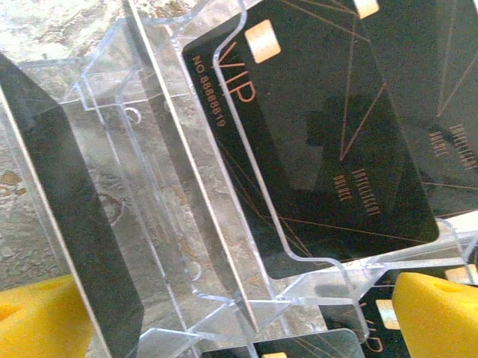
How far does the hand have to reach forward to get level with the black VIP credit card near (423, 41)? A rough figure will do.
roughly 3 cm
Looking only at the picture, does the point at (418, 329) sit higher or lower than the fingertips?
lower
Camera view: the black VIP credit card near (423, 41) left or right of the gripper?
right
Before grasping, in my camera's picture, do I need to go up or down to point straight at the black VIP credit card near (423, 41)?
up
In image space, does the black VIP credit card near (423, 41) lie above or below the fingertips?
above
